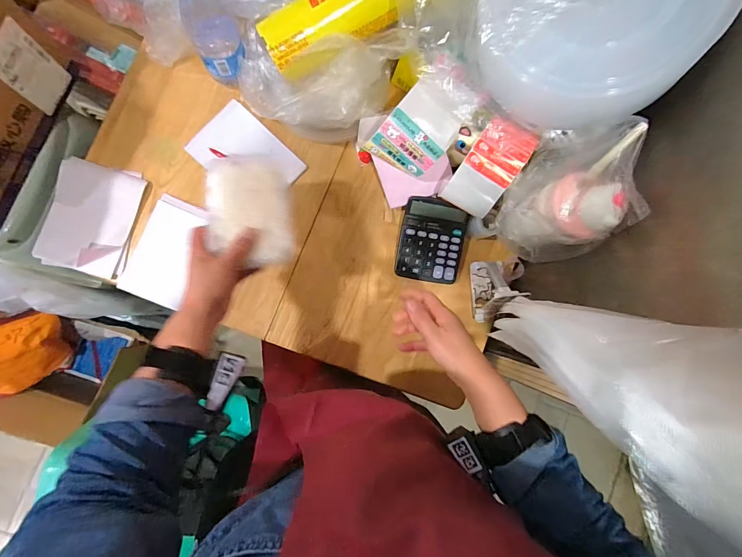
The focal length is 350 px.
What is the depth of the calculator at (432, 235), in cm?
64.5
